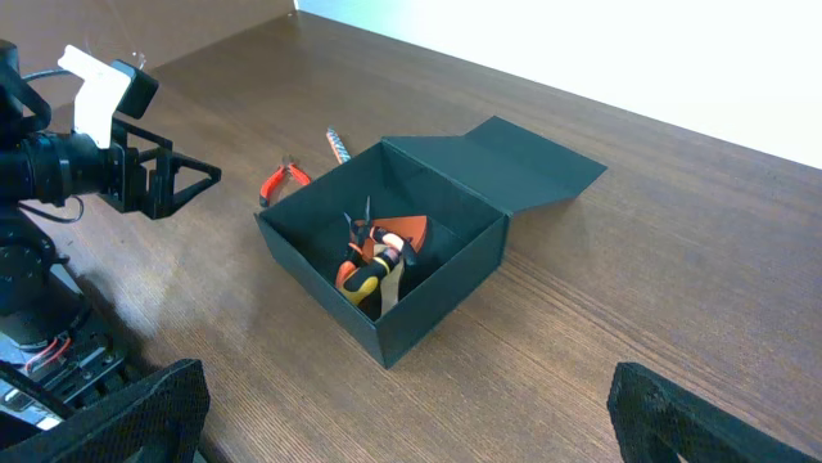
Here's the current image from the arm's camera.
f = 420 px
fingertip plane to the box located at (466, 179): 15.1in
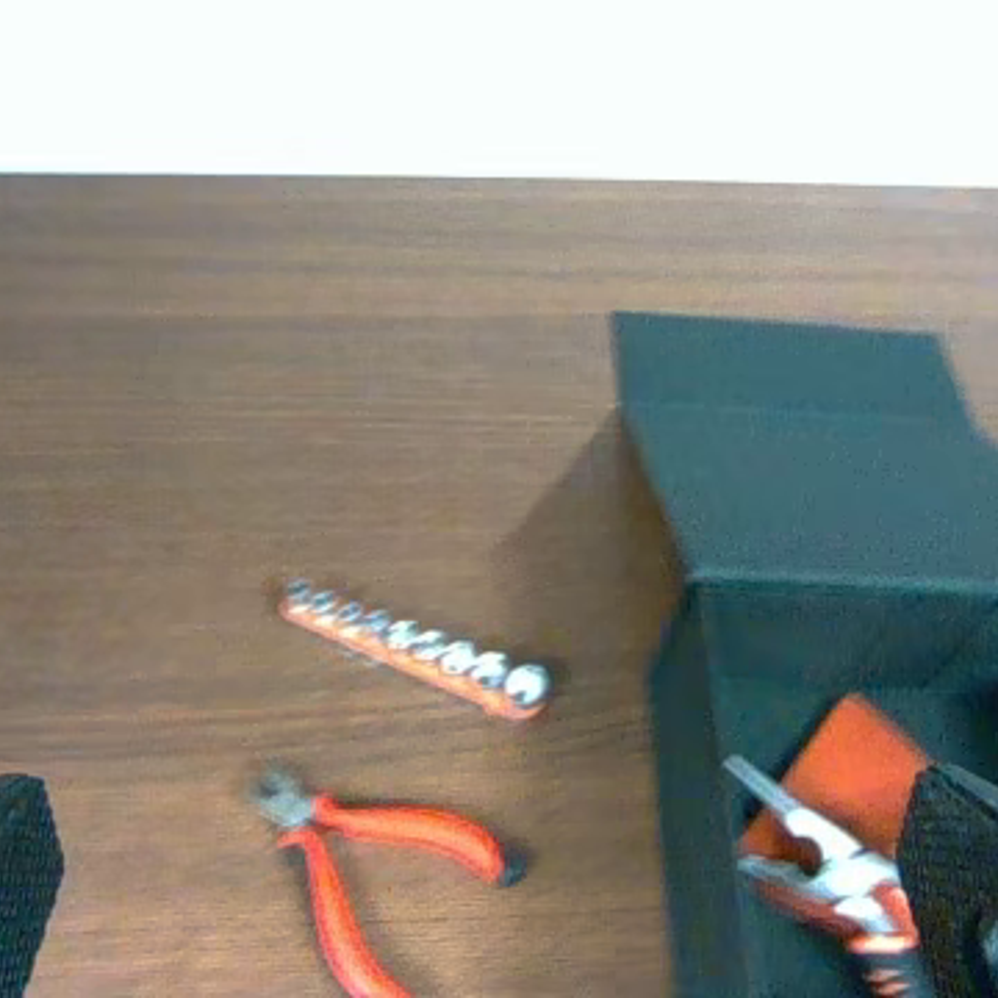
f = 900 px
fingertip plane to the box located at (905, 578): 8.6in
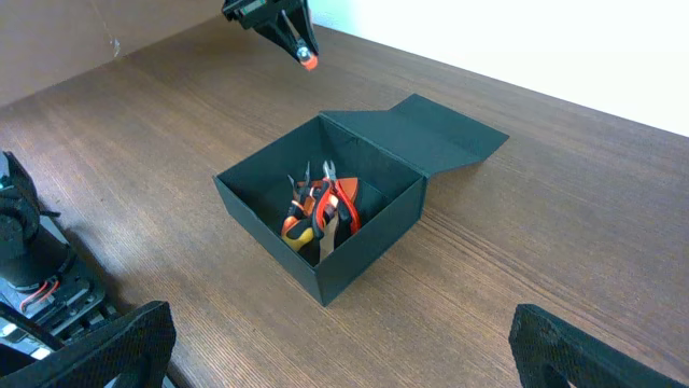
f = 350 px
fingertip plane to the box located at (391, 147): 15.0in
